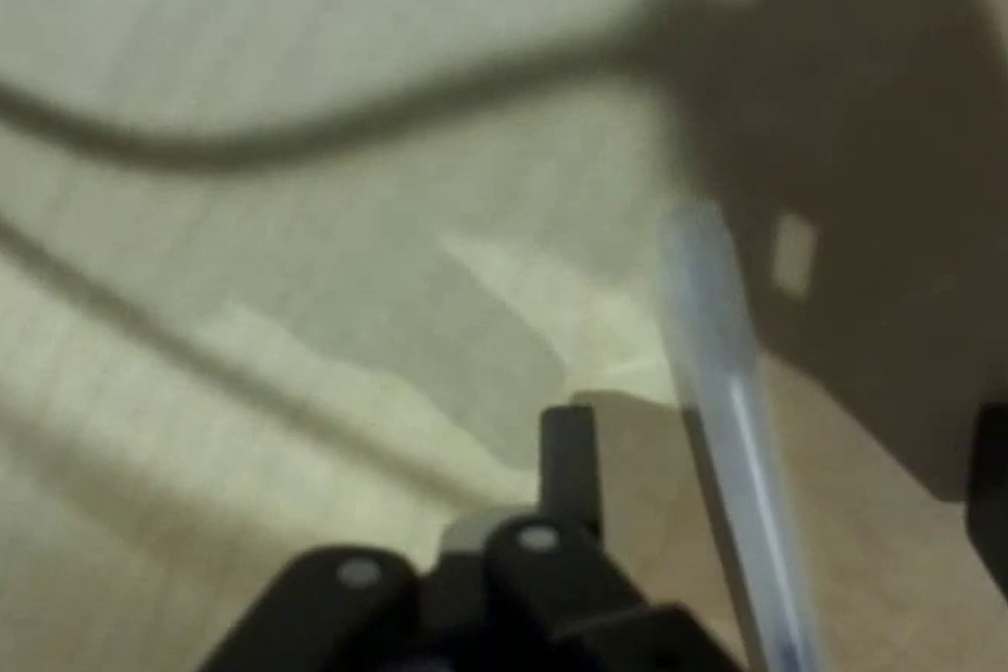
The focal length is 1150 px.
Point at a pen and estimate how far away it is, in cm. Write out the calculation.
Location: (741, 459)
Edges: (701, 473), (779, 456)
Apparent size = sqrt((779 - 701)**2 + (473 - 456)**2) = 80 px
True size ~ 1.2 cm
Depth = focal length * true size / apparent size = 1150 * 1.2 / 80 = 17.2 cm
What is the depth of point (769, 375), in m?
0.170
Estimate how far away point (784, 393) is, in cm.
17.1
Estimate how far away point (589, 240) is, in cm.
16.3
